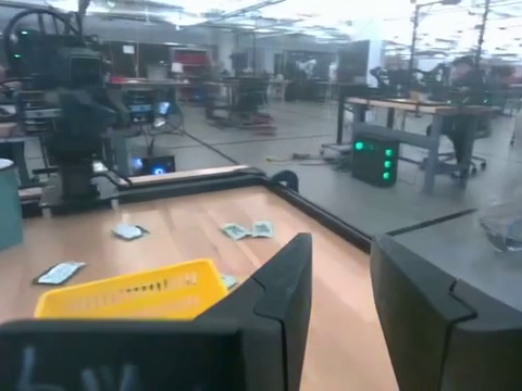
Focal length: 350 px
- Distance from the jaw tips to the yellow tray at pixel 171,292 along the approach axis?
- About 20.8 centimeters.
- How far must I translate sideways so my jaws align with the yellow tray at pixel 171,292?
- Approximately 15.0 centimeters left.
